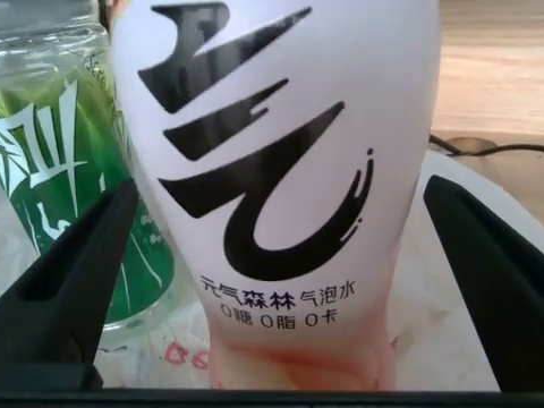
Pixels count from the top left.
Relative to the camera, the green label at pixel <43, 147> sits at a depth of 14.6 centimeters.
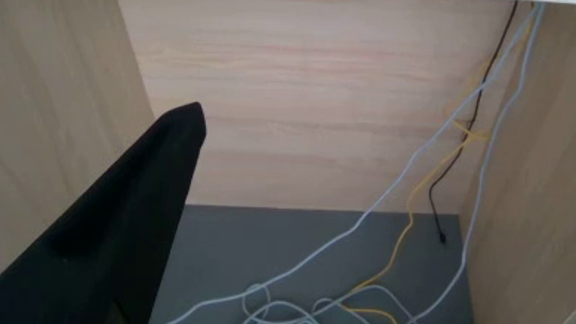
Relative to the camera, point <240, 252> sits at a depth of 124.4 centimeters.
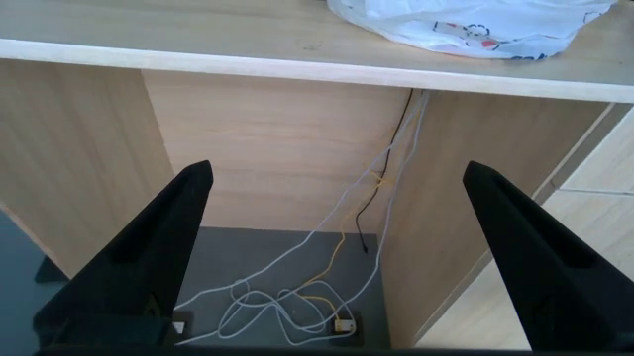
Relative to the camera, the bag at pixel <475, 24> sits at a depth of 31.9 centimeters.
